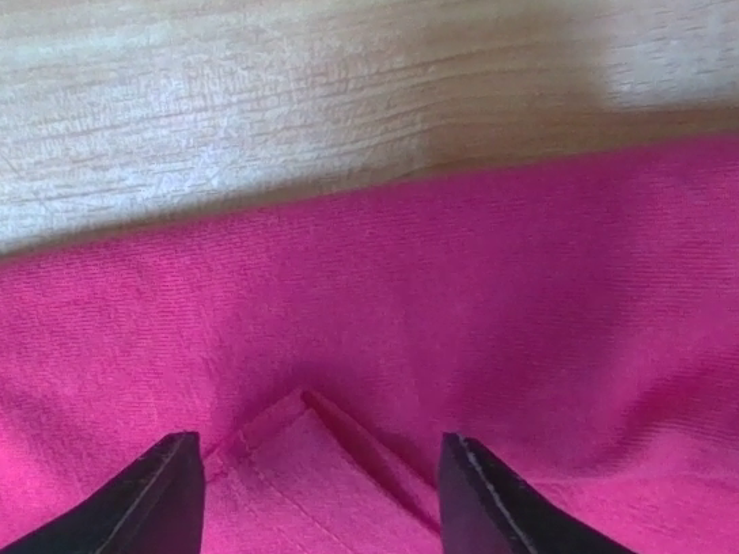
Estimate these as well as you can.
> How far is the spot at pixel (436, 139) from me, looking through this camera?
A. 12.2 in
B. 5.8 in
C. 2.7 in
B. 5.8 in
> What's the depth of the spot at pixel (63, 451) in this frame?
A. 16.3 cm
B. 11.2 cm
A. 16.3 cm
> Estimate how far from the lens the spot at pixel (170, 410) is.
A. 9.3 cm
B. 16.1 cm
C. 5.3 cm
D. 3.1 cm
B. 16.1 cm
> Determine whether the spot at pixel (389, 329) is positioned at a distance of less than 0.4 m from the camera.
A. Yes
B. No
A. Yes
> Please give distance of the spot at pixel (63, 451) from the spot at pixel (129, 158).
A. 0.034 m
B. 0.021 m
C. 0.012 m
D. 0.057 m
D. 0.057 m
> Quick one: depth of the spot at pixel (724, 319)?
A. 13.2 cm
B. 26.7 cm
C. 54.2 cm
A. 13.2 cm
